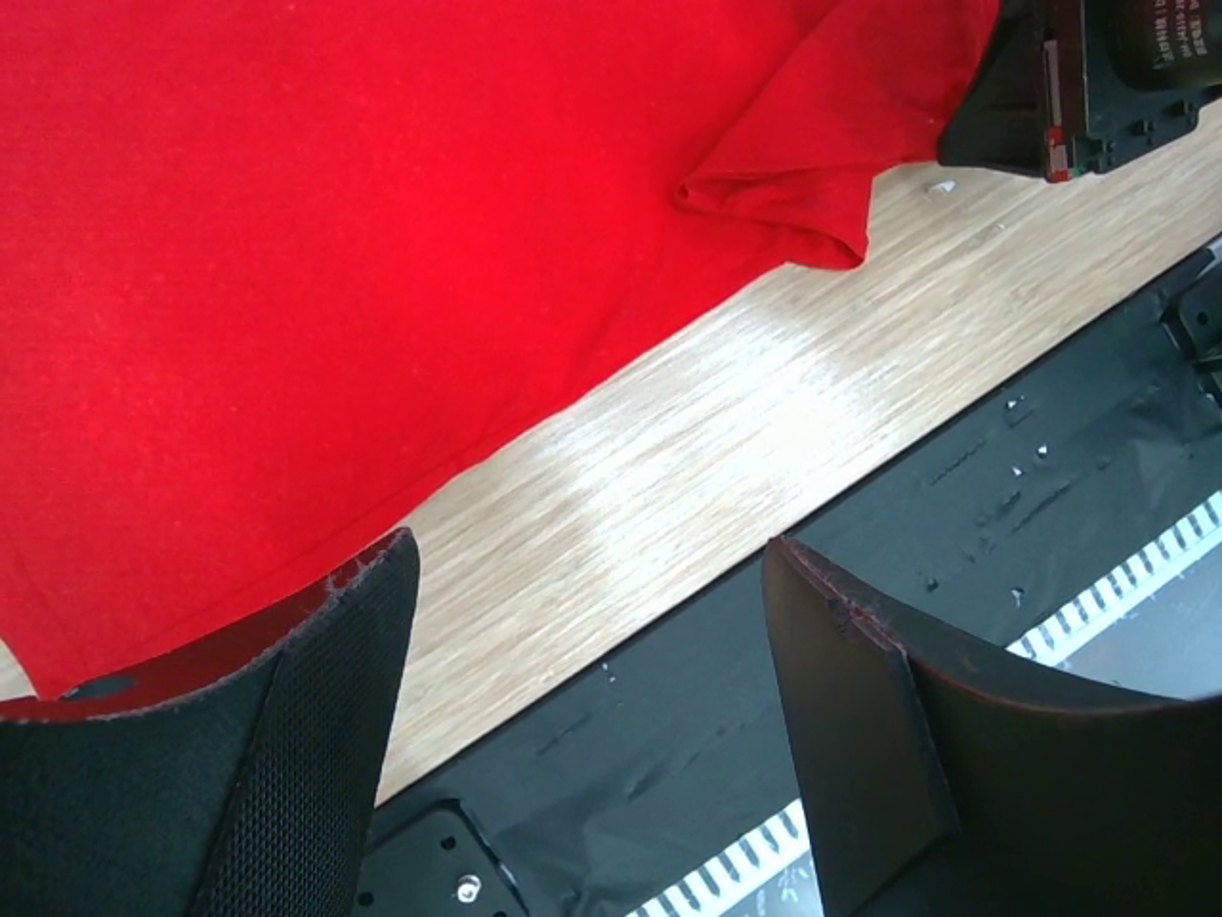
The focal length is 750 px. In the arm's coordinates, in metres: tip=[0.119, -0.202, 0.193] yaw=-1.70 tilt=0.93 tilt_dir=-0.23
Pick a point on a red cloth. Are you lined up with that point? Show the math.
Red cloth: at (325, 243)
Spot straight below the gripper: (542, 523)
Gap right in the image ≈ -0.093 m
Gap up in the image ≈ 0.119 m
Image right, in the arm's axes = (cos(yaw), sin(yaw)) = (cos(-1.70), sin(-1.70)) = (-0.129, -0.992)
Image up, in the arm's axes = (-sin(yaw), cos(yaw)) = (0.992, -0.129)
Move = gap right * image right + gap up * image up = -0.093 * (-0.129, -0.992) + 0.119 * (0.992, -0.129) = (0.130, 0.077) m
New position = tip + move = (0.119, -0.202) + (0.130, 0.077) = (0.249, -0.125) m
Length of the move = sqrt(0.130^2 + 0.077^2) = 0.151 m
Lined up (within 0.02 m)? 0.151 >= 0.02, so no
